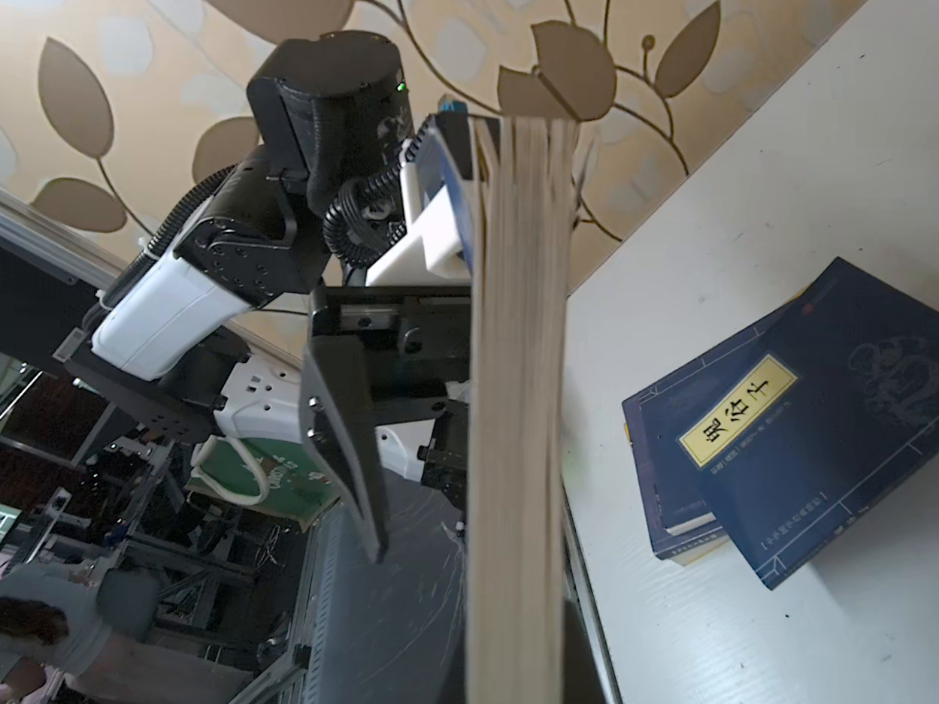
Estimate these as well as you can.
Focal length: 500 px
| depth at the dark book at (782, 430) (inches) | 13.9 |
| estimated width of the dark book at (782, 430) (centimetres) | 15.5 |
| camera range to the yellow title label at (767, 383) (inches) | 15.0 |
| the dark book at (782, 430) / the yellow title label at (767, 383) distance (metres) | 0.040 |
